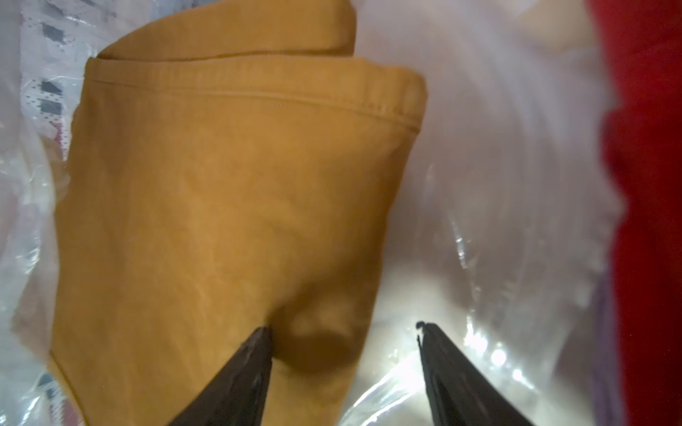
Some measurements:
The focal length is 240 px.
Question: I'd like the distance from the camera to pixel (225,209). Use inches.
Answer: approx. 4 in

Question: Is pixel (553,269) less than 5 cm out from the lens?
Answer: no

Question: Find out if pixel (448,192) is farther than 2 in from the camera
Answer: yes

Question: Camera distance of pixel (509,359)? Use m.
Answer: approx. 0.10 m

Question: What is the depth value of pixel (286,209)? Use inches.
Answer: approx. 4 in

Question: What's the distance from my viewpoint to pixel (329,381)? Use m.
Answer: approx. 0.10 m

